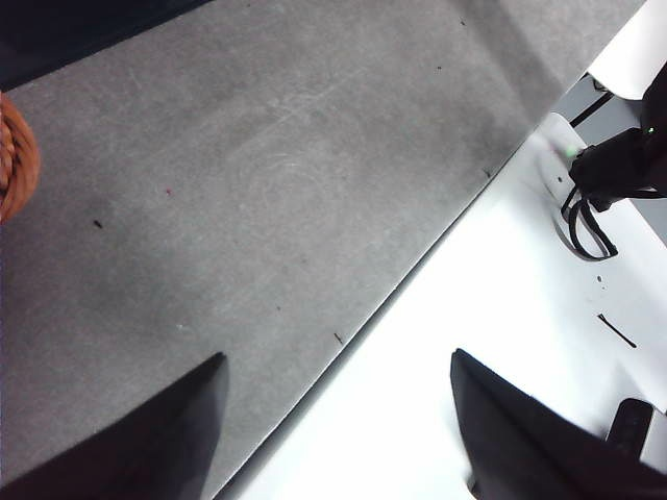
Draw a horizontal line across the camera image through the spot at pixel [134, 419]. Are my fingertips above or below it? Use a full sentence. The fingertips appear above the spot at pixel [134, 419] in the camera image.
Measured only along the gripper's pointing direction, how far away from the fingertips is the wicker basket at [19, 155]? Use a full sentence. The forward distance from the fingertips along the approach axis to the wicker basket is 9.1cm.
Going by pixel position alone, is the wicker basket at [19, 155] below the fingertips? No.
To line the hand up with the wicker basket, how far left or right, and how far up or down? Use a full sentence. The gripper is lined up with the wicker basket once it moves 13.3cm left and 3.9cm up.
